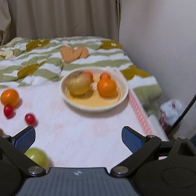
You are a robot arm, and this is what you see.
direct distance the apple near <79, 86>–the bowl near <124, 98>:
12.5 cm.
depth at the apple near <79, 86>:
38.3 cm.
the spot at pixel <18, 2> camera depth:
101.7 cm.
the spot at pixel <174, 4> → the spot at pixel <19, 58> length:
114.1 cm.
